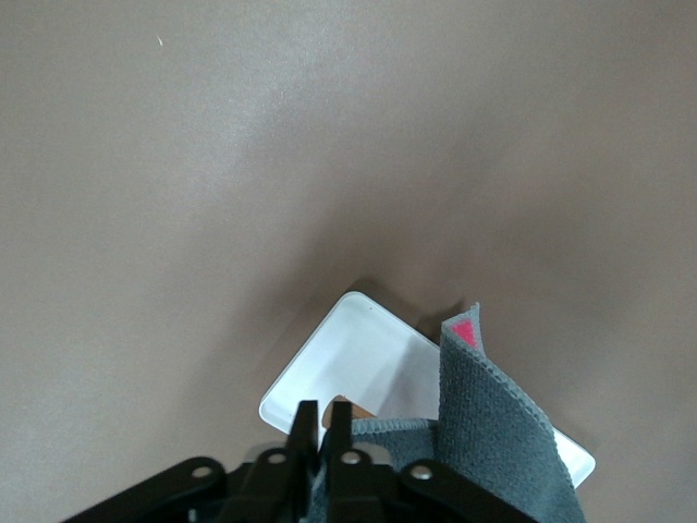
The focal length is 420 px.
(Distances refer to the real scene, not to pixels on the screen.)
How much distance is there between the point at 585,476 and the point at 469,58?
0.312 m

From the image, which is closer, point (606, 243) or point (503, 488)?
point (503, 488)

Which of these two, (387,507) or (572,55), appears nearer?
(387,507)

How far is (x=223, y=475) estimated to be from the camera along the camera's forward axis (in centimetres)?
11.1

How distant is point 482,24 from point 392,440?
22.5 centimetres

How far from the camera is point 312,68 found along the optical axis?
0.761 feet

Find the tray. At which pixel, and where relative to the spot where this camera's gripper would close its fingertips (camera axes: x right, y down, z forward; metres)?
[361, 360], offset (0.016, -0.001, 0.111)

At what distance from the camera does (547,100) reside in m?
0.252

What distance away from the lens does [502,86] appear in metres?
0.246

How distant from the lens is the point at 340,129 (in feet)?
0.794

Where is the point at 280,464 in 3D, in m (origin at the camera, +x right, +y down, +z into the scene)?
(-0.019, 0.054, 0.115)

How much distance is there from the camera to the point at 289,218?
0.252 meters

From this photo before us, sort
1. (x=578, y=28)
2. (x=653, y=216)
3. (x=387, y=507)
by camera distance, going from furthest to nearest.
(x=653, y=216), (x=578, y=28), (x=387, y=507)

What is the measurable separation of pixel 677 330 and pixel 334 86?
296mm

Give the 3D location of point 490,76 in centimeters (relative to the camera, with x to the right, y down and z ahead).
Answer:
(8.1, -11.0, 24.4)

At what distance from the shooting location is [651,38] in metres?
0.249

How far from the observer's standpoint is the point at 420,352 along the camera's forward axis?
0.279 m

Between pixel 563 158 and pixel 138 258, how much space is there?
0.265 meters
